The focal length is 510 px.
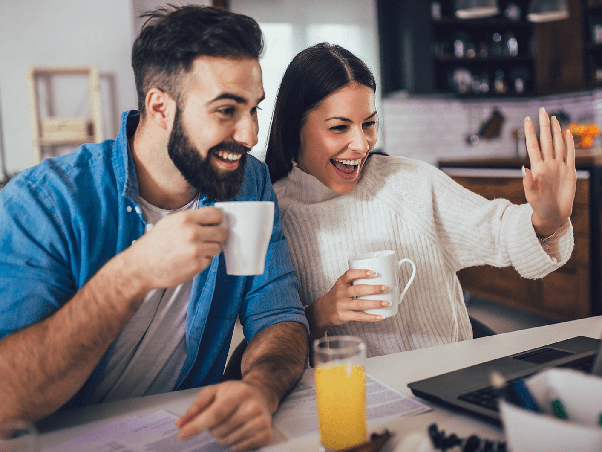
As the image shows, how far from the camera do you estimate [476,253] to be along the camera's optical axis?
4.61ft

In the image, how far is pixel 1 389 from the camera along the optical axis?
2.53 ft

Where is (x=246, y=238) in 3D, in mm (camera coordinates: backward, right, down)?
(-787, -84, 19)

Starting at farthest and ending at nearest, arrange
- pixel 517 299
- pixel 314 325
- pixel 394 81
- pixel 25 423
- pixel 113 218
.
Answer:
pixel 394 81 → pixel 517 299 → pixel 314 325 → pixel 113 218 → pixel 25 423

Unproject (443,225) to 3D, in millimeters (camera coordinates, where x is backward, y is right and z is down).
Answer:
(-1438, 401, -1)

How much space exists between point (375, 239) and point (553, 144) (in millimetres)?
493

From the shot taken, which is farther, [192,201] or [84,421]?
[192,201]

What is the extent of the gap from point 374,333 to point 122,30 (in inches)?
130

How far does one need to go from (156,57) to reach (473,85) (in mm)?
4332

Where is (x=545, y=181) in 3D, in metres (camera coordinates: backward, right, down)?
(-1.15, 0.55, -0.10)

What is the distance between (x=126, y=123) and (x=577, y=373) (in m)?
0.98

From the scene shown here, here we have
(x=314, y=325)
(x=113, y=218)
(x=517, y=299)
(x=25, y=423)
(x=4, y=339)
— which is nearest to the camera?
(x=25, y=423)

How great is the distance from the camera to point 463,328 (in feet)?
4.66

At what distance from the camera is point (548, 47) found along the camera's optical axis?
4795 millimetres

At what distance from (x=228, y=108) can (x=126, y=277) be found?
1.28 ft

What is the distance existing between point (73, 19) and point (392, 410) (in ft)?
12.5

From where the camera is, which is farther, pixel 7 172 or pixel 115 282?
pixel 7 172

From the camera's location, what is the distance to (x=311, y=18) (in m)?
4.60

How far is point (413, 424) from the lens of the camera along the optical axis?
0.72 m

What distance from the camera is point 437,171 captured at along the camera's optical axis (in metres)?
1.47

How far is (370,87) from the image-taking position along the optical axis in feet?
4.53

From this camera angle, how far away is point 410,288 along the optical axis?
1.39 meters
